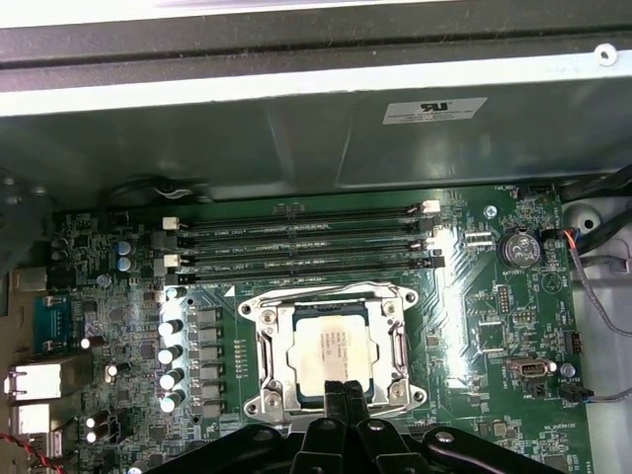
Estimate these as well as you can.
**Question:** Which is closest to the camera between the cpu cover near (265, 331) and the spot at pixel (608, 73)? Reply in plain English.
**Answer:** The spot at pixel (608, 73) is closest.

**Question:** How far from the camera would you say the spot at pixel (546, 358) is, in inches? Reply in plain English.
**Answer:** 8.8 inches from the camera.

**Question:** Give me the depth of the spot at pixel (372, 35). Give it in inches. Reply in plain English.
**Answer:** I'd estimate 3.2 inches.

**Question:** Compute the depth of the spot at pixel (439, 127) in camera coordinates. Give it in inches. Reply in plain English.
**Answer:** I'd say 5.5 inches.

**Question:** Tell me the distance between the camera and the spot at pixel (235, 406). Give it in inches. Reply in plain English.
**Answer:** Its depth is about 8.6 inches.

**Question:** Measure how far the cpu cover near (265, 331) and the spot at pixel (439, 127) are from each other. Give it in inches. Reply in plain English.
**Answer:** Straight line: 5.6 inches.

